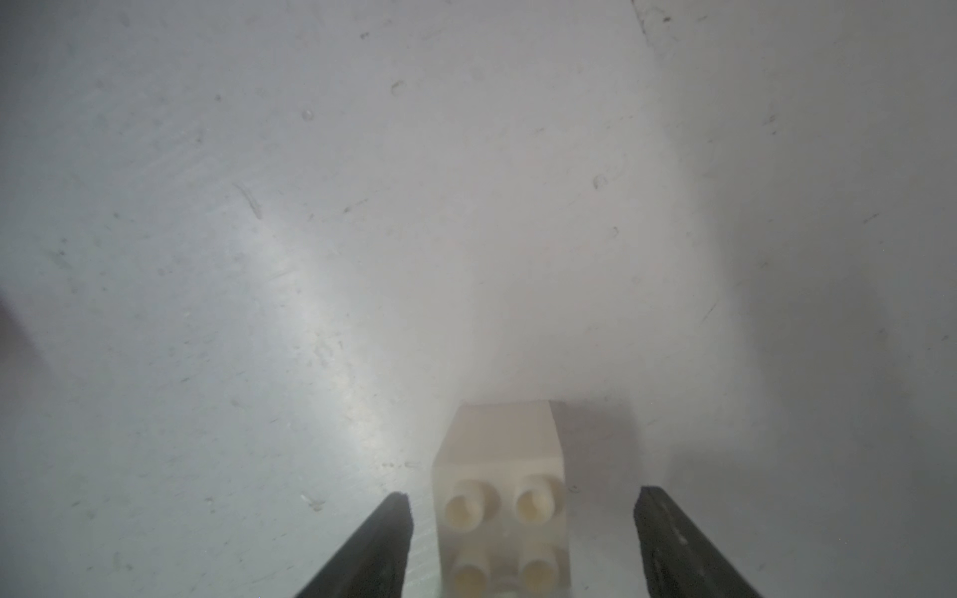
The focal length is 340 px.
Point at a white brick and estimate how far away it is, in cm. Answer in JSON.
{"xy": [502, 506], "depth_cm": 7.9}
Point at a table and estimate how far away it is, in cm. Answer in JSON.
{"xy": [258, 258], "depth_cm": 10.6}
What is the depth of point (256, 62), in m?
0.100
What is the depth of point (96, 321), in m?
0.107
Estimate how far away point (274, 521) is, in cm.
11.4
